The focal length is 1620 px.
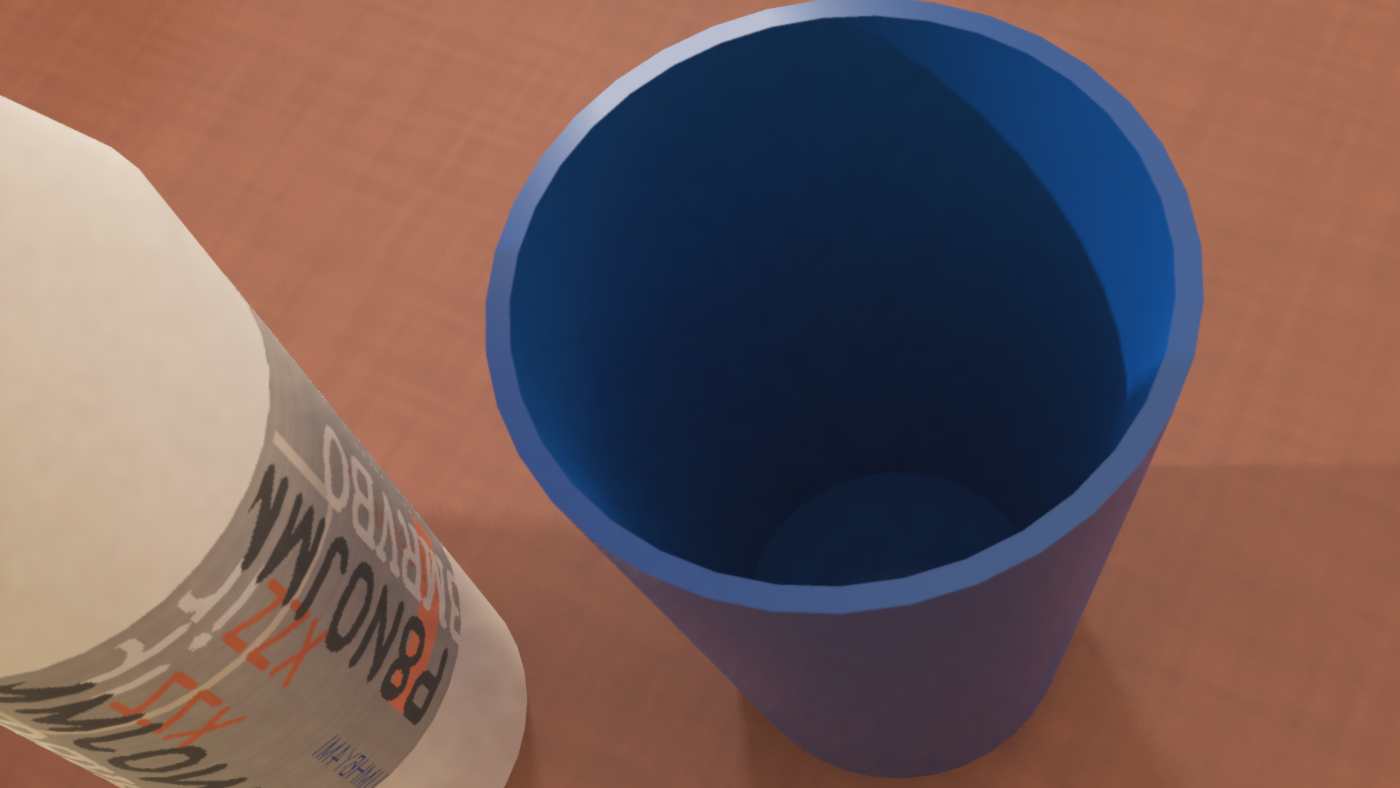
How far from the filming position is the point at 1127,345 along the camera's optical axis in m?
0.206

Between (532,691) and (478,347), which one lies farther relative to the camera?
(478,347)

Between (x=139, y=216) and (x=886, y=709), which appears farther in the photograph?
(x=886, y=709)

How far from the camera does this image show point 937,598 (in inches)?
6.60

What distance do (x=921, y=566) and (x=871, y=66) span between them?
0.105 metres

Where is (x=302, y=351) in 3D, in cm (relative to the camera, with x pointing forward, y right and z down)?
(33.5, -8.2, -0.9)

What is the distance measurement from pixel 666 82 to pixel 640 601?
0.388 feet

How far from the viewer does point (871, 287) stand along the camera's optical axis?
0.821 ft

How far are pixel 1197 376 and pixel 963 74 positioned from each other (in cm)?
11.4

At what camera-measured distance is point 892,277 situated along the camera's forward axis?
24.8cm

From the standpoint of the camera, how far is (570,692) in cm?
29.0

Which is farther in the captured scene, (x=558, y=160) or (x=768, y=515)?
(x=768, y=515)

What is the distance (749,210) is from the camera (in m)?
0.232

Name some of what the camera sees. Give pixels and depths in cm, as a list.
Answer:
- cup (853,357): 26.6 cm

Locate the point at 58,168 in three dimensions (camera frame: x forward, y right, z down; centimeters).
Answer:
(16.3, -6.5, -2.3)

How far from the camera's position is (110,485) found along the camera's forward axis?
165 millimetres

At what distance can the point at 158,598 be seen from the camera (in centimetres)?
18.1

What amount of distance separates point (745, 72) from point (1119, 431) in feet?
0.222
